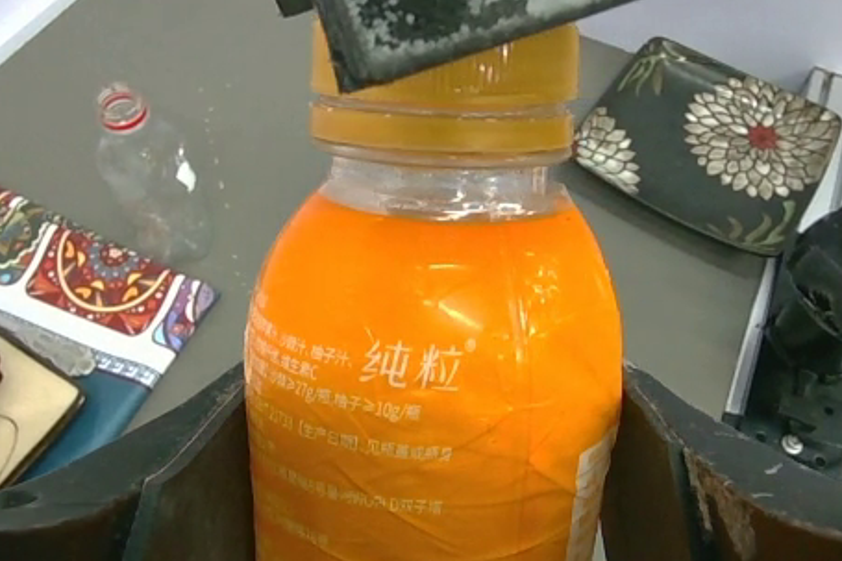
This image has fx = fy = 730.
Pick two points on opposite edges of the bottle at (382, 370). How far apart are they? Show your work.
True size: about 5.5 cm
Opposite edges: (247, 370), (620, 370)
Size in the image = 620 - 247 = 373 px
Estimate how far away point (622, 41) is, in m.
0.73
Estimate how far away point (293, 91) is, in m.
0.67
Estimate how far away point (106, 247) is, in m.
0.56
